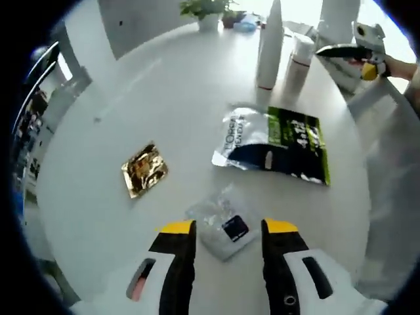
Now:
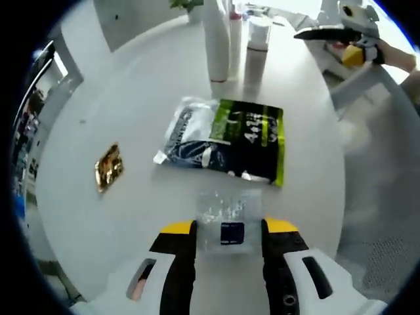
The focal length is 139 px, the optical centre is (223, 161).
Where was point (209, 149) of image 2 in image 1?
[270, 152]
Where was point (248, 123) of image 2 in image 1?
[296, 129]
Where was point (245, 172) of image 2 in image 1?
[302, 174]
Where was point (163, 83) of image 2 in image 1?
[200, 85]
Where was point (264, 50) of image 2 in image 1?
[307, 65]
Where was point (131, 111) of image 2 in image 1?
[167, 109]
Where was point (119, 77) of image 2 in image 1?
[140, 76]
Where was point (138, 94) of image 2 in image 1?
[172, 94]
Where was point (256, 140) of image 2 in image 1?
[307, 146]
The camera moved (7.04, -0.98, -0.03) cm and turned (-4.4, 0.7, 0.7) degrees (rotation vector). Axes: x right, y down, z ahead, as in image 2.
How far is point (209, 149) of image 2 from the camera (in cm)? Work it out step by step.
Match in image 1: (270, 152)
Lens distortion: small
Corrected for the turn = (270, 152) rotated by (4.4, -0.7, -0.7) degrees = (268, 141)
Disparity in x = 268 - 209 = 59 px
Pixels from centre = 268 - 223 = 45 px
Depth = (focal length * move right - pixels from centre * move ahead) / disparity = (139 * 7.04 - 45 * (-0.03)) / 59 = (978.56 - (-1.35)) / 59 = 979.91 / 59 = 16.6 cm
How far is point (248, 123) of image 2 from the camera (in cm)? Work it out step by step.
Match in image 1: (296, 129)
Lens distortion: too large to triangulate
Depth ~ 17.5 cm
